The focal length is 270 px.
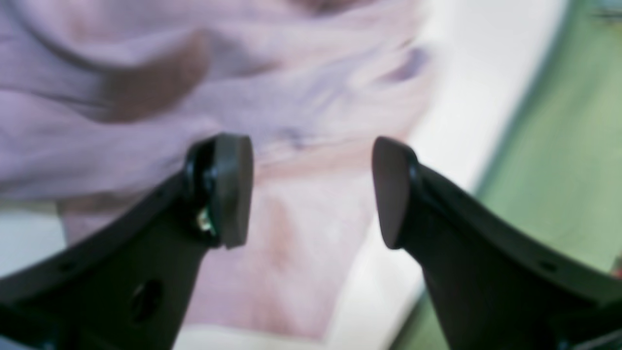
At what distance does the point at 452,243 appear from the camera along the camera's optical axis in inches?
2.76

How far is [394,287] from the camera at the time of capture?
23.0 cm

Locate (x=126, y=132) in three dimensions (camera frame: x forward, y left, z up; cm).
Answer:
(14.4, 10.1, 2.3)

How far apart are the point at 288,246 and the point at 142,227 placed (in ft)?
0.432

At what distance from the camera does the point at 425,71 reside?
19.7 cm

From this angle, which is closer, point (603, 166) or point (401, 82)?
point (401, 82)

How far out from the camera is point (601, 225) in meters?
0.326

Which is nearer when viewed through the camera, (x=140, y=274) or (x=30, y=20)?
(x=140, y=274)

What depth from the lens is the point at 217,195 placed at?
3.11 inches

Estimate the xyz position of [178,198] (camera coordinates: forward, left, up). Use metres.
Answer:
(0.076, 0.038, -0.006)

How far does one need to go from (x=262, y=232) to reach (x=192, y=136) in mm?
75

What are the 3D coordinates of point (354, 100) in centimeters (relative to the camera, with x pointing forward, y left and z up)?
(18.3, -2.9, 5.1)

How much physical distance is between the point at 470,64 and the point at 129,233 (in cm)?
24.6

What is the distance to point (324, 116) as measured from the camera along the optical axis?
17.8 cm

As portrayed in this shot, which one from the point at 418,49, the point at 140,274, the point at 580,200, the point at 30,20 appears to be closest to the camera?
the point at 140,274

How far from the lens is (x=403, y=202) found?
8.6 centimetres

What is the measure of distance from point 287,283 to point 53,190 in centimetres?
14.7

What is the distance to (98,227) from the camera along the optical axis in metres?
0.147

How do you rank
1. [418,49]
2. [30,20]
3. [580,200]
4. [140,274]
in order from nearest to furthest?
[140,274], [30,20], [418,49], [580,200]

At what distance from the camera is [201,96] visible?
152 mm

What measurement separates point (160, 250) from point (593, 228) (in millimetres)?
460

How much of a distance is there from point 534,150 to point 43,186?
1.221ft
